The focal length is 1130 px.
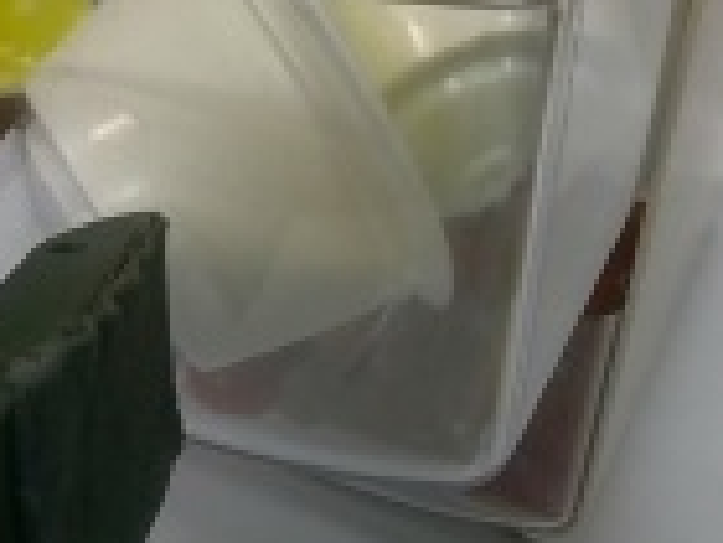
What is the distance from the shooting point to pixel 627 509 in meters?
0.244

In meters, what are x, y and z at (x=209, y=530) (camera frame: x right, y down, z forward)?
(-0.031, 0.054, 0.240)

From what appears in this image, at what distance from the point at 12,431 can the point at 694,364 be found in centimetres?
23.0

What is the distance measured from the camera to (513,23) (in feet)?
0.272

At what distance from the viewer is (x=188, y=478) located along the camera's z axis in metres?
0.250

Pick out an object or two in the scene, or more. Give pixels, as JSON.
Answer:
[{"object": "clear capsule drawer", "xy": [147, 106]}]

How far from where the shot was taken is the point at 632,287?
17.0cm

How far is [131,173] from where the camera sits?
99 millimetres

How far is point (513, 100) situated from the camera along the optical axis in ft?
0.286

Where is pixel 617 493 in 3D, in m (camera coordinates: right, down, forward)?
(0.056, 0.048, 0.247)

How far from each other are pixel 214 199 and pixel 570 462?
0.397 ft

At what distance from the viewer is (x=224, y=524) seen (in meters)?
0.241

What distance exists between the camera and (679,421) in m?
0.262
